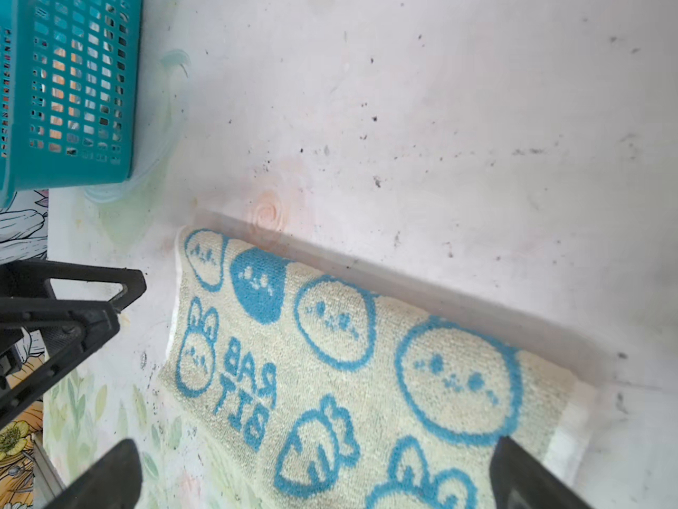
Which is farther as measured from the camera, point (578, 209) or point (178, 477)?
point (178, 477)

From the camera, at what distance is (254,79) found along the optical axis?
0.796ft

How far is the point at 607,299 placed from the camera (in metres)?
0.131

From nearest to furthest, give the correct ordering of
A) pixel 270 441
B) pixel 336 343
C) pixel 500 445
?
pixel 500 445, pixel 336 343, pixel 270 441

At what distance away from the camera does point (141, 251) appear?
344 mm

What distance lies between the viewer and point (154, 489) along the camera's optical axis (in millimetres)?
327

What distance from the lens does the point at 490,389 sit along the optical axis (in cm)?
13.7

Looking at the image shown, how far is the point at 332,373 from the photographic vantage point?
18.3cm

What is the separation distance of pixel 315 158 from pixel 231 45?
0.123 meters

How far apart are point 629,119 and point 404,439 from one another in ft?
0.467

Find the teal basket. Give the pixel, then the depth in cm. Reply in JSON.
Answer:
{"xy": [54, 57], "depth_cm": 27.5}

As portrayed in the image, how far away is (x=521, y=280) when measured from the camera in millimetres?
147

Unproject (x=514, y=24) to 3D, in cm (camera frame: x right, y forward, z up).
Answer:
(6.9, 14.8, 8.6)

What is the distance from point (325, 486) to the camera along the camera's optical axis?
0.600 feet

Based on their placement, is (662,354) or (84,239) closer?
(662,354)

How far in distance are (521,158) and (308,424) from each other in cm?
15.9

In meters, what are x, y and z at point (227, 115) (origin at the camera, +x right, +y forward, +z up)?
(-0.085, 0.261, 0.097)

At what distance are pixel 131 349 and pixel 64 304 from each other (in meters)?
0.242
